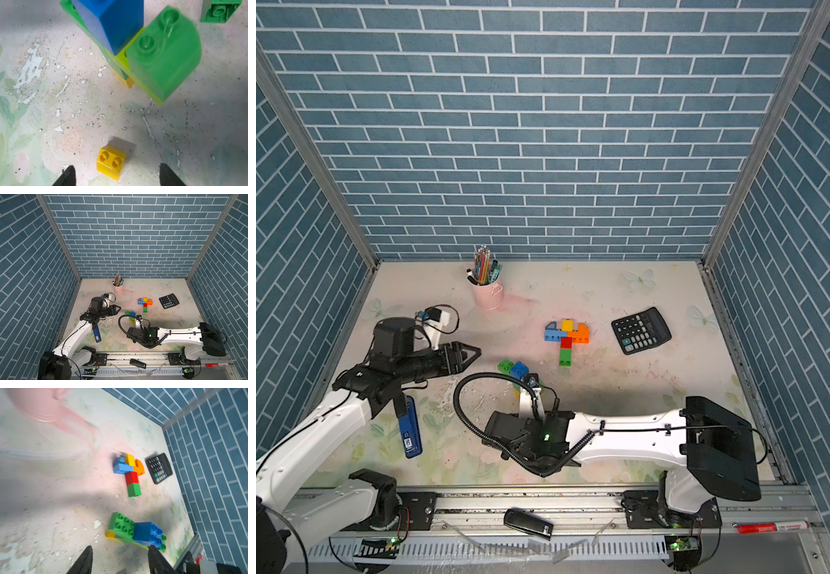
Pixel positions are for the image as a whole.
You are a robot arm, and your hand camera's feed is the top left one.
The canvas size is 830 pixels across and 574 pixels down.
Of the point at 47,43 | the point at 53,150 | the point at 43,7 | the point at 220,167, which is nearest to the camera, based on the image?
the point at 220,167

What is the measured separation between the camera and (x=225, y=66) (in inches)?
7.07

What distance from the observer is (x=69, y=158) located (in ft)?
0.601

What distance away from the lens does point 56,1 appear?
0.252m

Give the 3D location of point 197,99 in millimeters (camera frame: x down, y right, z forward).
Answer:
(8, 97, 176)

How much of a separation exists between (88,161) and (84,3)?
0.181m

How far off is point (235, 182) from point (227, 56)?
146mm

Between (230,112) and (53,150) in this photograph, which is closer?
(230,112)

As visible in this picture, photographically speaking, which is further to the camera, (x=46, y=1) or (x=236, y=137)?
(x=46, y=1)

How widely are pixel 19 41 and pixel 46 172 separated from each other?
24.5cm

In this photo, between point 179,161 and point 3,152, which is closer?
point 179,161

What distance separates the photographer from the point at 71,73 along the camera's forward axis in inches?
8.36

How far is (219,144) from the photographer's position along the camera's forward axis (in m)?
0.161

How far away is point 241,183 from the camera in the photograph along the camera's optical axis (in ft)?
0.492

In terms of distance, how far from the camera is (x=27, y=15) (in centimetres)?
25.8

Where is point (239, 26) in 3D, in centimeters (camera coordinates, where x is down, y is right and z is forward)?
(-8.4, 15.7, 18.8)

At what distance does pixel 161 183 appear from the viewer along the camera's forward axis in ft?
0.298

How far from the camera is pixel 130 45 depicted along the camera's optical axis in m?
0.068

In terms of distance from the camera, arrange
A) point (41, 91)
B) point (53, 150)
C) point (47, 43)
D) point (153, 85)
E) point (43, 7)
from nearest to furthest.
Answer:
point (153, 85), point (53, 150), point (41, 91), point (47, 43), point (43, 7)

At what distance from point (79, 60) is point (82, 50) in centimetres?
1.7

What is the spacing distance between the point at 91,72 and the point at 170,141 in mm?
152

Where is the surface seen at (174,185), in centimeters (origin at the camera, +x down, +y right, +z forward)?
(5.0, 2.9, 7.2)

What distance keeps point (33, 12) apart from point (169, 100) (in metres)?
0.314
